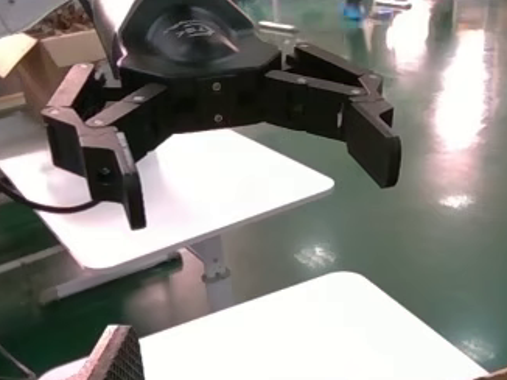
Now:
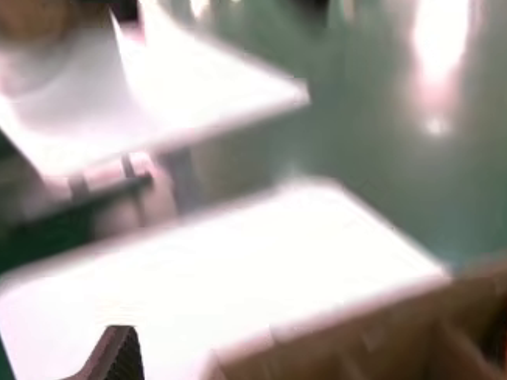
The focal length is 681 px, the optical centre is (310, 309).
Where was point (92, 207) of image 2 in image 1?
[123, 288]
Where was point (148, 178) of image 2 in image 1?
[177, 257]
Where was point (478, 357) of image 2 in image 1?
out of view
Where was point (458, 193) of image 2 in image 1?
[479, 271]
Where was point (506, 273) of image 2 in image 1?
out of view
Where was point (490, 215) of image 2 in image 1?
out of view
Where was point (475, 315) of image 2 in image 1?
out of view
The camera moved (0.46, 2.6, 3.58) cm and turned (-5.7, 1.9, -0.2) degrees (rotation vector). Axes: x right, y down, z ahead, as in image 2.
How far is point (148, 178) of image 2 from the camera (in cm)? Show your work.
Match in image 1: (177, 257)
Lens distortion: small
Without the rotation = (177, 257) rotated by (5.7, -1.9, 0.2) degrees = (152, 187)
Disparity in y = 187 - 178 = 9 px, too small to triangulate
Depth ≈ 238.5 cm
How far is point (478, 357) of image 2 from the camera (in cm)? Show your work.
Match in image 1: out of view, so can't triangulate
Depth ≈ 46.0 cm
